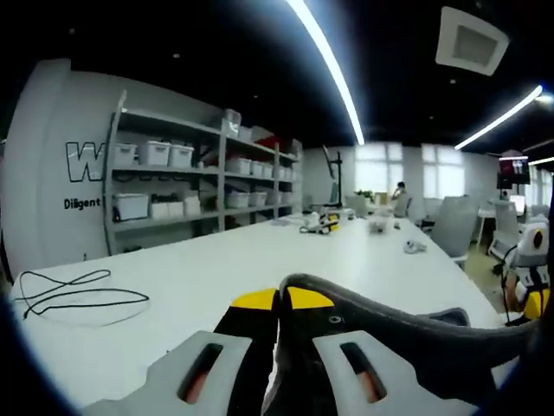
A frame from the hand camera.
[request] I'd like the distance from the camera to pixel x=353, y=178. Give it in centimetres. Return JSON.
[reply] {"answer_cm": 543.0}
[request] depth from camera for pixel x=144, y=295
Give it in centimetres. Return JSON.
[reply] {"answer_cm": 30.9}
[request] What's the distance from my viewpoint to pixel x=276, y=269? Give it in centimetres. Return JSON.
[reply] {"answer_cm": 55.6}
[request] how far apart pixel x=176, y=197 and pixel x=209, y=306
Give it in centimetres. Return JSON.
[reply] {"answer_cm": 250.5}
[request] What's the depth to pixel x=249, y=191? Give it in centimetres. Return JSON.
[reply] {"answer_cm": 395.6}
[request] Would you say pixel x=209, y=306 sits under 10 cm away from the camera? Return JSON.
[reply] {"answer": false}
